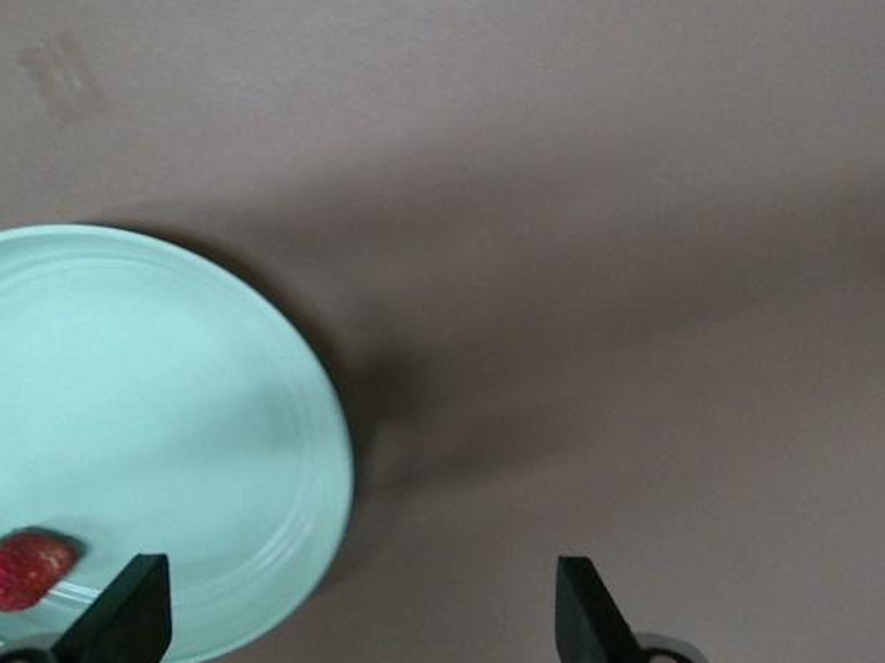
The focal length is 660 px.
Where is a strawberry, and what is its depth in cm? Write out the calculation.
Location: (27, 560)
Endpoints: (0, 540), (47, 591)
Size in the image = √((47 - 0)² + (591 - 540)²) = 69 px
Physical size ≈ 2.9 cm
Depth = focal length · physical size / size in the image = 660 · 2.9 / 69 = 27.7 cm
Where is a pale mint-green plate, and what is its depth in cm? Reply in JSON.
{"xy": [85, 382], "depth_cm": 26.9}
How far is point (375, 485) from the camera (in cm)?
29.7
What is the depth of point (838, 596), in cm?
33.0
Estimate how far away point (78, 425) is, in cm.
27.4
